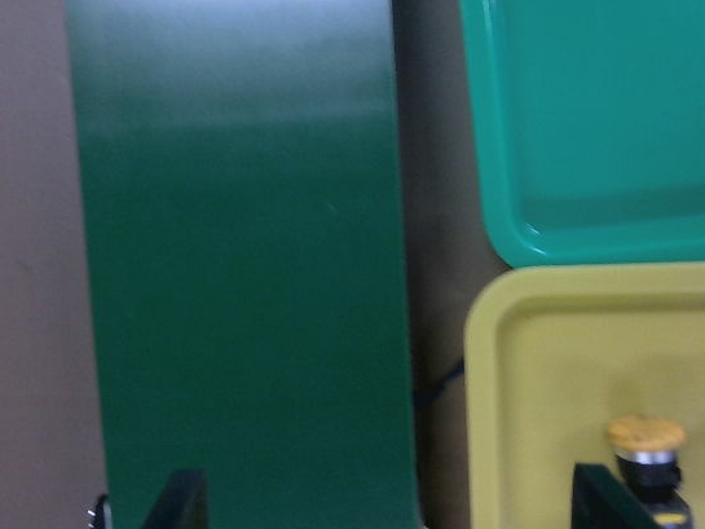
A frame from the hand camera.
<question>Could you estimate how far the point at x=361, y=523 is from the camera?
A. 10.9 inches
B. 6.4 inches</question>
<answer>A.</answer>
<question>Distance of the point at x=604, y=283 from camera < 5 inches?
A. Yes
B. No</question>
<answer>B.</answer>
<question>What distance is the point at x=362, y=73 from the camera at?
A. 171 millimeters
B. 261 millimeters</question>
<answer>B.</answer>
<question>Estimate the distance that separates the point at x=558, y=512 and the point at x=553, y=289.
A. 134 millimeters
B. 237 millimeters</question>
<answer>A.</answer>
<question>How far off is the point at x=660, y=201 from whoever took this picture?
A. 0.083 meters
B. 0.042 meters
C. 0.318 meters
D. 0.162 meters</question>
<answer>C.</answer>
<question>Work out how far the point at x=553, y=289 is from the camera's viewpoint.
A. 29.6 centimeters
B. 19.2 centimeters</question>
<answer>A.</answer>
